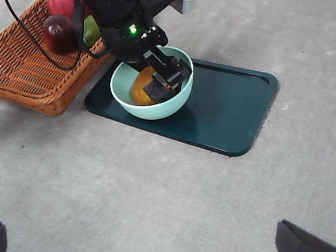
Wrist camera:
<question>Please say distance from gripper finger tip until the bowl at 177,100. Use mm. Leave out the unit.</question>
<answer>380</answer>
